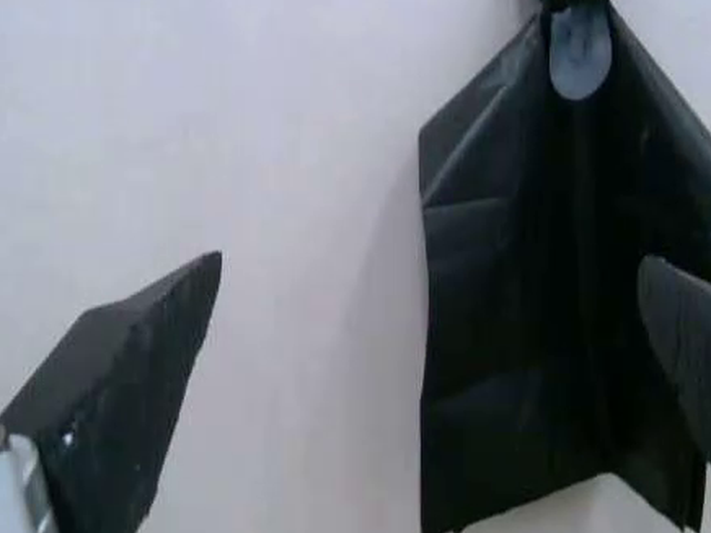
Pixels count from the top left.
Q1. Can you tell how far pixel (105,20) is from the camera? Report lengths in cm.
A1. 46.0 cm

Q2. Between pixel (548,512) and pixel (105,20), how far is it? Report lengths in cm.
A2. 57.5 cm

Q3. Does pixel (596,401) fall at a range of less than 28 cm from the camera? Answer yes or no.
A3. no

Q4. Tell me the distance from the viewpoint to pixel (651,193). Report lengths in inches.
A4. 17.0 in

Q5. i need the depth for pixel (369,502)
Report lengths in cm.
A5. 55.8 cm

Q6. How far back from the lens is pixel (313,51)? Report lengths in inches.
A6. 18.4 in

